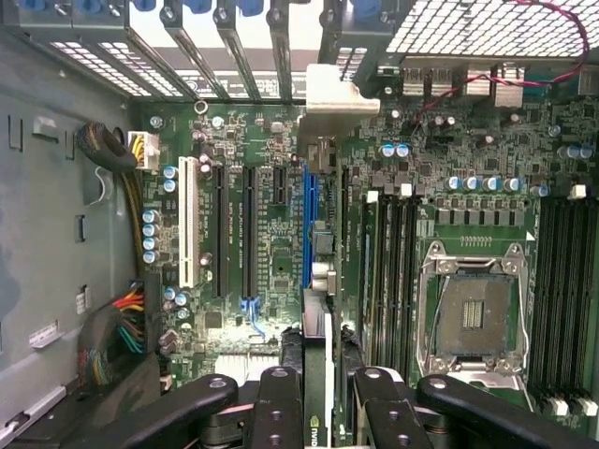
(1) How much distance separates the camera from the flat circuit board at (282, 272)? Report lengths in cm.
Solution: About 25.6 centimetres.
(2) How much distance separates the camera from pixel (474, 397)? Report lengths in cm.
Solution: About 9.2 centimetres.
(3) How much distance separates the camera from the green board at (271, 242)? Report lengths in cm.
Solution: About 25.4 centimetres.
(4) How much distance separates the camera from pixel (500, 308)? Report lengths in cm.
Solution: About 25.7 centimetres.
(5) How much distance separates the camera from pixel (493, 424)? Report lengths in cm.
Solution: About 8.3 centimetres.
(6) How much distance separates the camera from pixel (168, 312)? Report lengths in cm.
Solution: About 25.5 centimetres.
